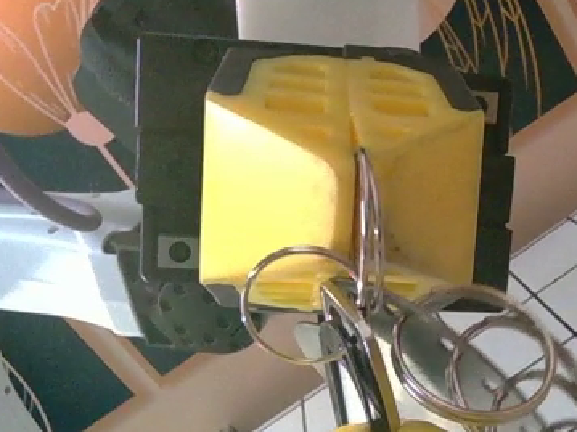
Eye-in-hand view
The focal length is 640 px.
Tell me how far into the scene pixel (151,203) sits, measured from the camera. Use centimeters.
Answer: approx. 17.2 cm
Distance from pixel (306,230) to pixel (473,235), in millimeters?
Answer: approx. 33 mm
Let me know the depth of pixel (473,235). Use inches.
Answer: approx. 4.3 in
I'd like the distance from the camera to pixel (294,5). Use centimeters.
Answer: approx. 16.4 cm
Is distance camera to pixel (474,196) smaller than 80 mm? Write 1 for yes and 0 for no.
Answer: 0
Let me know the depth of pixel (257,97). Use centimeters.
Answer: approx. 11.5 cm
